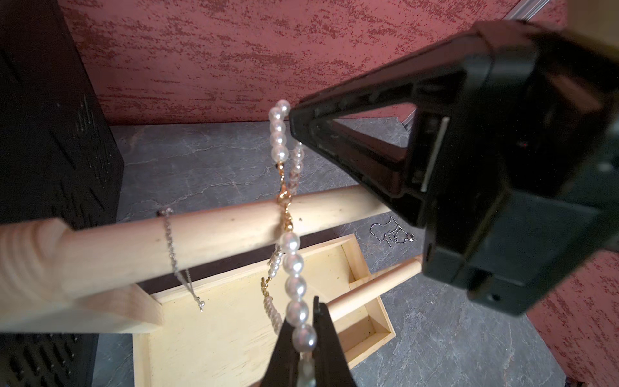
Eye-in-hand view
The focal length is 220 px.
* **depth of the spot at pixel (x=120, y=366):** 21.7 cm.
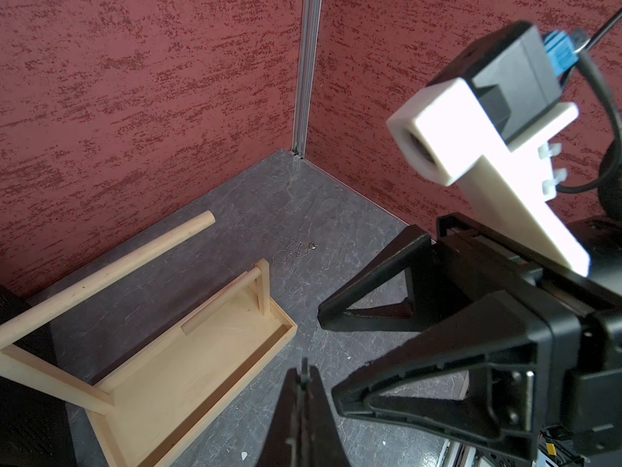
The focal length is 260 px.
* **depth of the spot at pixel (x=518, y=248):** 12.8 cm.
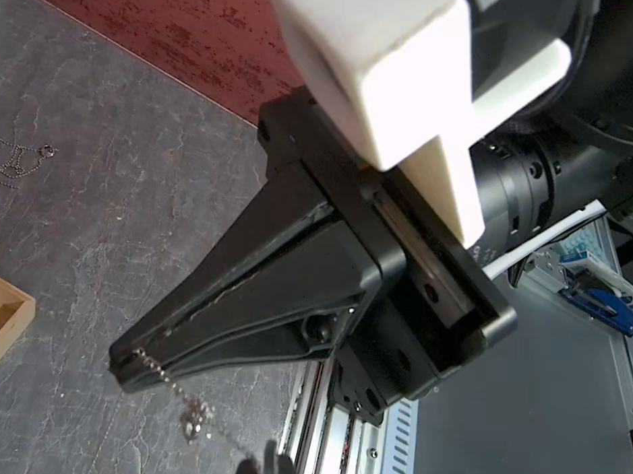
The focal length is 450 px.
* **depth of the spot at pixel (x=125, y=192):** 55.9 cm.
